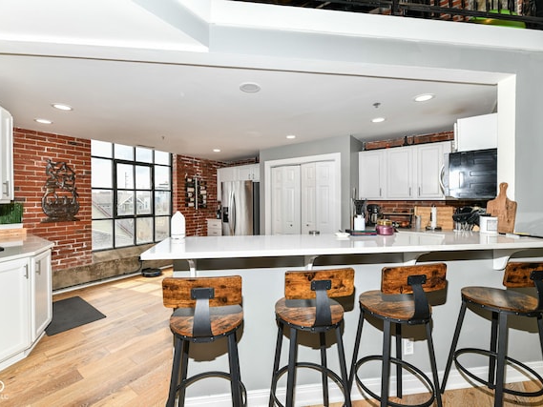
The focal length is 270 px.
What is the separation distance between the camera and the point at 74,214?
418 cm

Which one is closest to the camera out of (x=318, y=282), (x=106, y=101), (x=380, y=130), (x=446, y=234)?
(x=318, y=282)

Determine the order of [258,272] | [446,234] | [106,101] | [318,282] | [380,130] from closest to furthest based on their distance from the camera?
[318,282] → [258,272] → [446,234] → [106,101] → [380,130]

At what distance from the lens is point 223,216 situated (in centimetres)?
567

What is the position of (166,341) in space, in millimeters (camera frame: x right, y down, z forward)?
(-1016, 1340, 2618)

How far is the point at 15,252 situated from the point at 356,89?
330 cm

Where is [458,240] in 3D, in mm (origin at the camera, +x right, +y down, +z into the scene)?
(1209, 240, 1755)

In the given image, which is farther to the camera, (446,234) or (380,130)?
(380,130)

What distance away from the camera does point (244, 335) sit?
1.78 metres

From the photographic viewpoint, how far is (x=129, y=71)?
6.57ft

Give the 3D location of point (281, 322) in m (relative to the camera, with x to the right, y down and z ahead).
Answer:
(0.05, 0.68, 1.54)

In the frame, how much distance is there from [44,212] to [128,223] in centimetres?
131

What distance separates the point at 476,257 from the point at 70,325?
3.89m

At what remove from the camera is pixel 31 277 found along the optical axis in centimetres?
240

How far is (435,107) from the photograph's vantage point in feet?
9.33

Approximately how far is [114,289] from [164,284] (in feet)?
11.4

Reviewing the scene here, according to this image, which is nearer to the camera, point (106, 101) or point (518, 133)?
point (518, 133)

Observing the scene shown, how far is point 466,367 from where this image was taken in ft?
6.61

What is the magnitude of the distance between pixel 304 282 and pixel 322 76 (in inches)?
62.9

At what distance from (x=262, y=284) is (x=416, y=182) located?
9.54 ft

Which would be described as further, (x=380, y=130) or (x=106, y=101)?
(x=380, y=130)

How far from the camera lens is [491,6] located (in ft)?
7.26

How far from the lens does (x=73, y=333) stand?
9.03 ft
